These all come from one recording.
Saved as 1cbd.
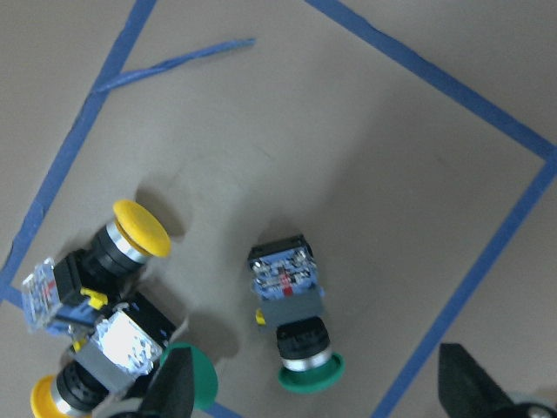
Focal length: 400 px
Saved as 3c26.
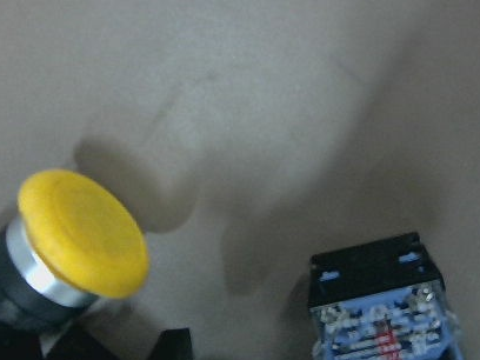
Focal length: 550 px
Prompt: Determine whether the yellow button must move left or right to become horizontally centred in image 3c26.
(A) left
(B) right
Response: B

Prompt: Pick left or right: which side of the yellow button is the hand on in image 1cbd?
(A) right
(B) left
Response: A

